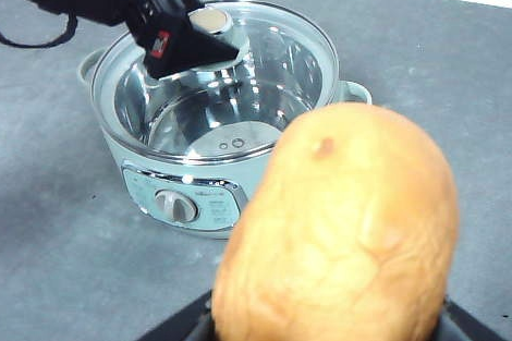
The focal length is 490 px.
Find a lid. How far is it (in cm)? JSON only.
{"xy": [200, 116], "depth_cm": 58.4}
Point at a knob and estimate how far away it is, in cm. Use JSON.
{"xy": [179, 208], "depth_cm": 44.5}
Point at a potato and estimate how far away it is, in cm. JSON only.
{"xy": [331, 284], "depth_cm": 9.4}
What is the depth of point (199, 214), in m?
0.456
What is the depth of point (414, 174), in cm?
10.2
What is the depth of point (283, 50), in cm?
53.5
